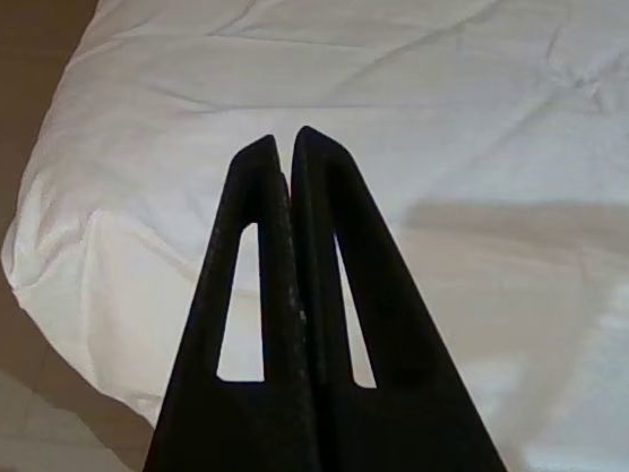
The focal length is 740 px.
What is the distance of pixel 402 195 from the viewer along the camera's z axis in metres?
0.45

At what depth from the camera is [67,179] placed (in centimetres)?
44.5

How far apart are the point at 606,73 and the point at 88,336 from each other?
40.1cm

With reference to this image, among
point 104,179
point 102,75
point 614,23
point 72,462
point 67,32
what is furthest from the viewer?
point 67,32

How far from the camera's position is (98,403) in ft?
2.99

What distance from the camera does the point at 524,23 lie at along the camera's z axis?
558 millimetres

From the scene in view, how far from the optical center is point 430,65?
0.52 meters

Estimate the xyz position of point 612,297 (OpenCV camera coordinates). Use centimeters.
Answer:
(17.3, 3.4, 45.4)

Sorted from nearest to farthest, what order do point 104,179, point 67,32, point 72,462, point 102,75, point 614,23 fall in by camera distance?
point 104,179 < point 102,75 < point 614,23 < point 72,462 < point 67,32

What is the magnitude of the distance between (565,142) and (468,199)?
0.255ft

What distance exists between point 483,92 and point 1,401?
714mm

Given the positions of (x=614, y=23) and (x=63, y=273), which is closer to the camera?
(x=63, y=273)

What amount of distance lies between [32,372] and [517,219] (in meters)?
0.70

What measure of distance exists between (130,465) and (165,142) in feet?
1.79

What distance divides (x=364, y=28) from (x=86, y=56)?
207 millimetres

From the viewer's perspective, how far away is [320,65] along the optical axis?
50.5cm

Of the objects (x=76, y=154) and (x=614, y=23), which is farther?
(x=614, y=23)

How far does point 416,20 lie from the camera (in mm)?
550

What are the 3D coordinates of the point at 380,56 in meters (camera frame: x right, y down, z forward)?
(0.046, -0.127, 0.516)

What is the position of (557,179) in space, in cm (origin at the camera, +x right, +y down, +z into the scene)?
(14.7, -3.6, 46.6)

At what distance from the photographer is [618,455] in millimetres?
450

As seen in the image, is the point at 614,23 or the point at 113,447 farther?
the point at 113,447

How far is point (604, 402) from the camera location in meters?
0.46
